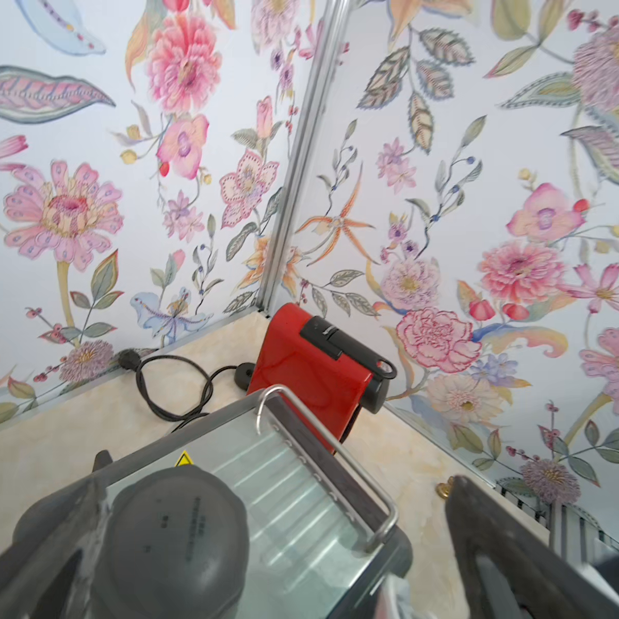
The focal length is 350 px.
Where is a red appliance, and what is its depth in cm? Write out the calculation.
Pixel: (337, 375)
Edges: (262, 343), (381, 405)
Apparent size = √((381 − 262)² + (405 − 343)²) = 134 px
True size ≈ 20.7 cm
Distance from the camera = focal length × true size ÷ apparent size = 350 × 20.7 ÷ 134 = 54.1 cm
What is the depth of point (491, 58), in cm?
55.0
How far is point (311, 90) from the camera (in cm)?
71.7
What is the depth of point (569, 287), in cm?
56.4
